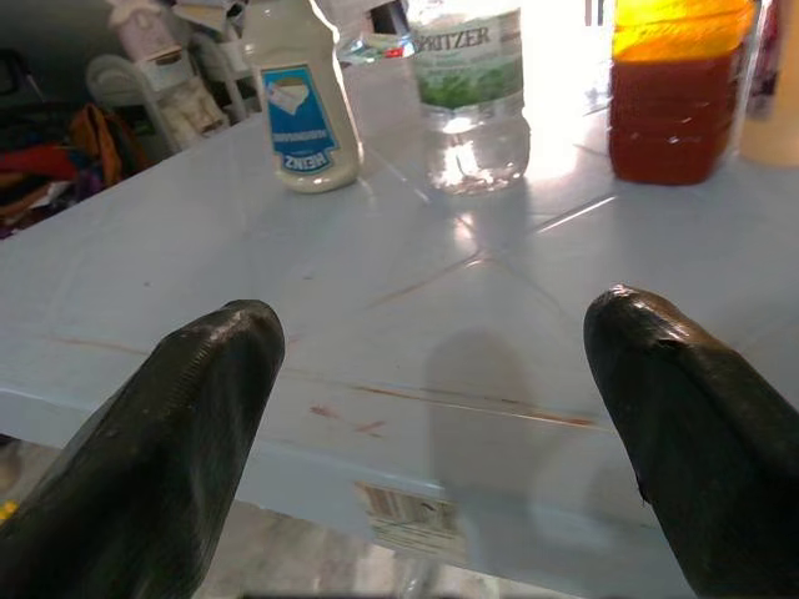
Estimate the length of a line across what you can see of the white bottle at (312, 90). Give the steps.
Real size ≈ 5.3 cm
Edges: (261, 101), (343, 85)
Size in the image = √((343 − 261)² + (101 − 85)²) = 84 px
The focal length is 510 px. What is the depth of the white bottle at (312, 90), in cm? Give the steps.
Depth = focal length × real size ÷ size in the image = 510 × 5.3 ÷ 84 = 32.2 cm
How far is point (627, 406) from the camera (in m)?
0.08
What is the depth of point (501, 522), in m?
0.14
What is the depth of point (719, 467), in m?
0.06
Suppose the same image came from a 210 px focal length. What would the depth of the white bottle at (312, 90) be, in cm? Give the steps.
Depth = focal length × real size ÷ size in the image = 210 × 5.3 ÷ 84 = 13.2 cm
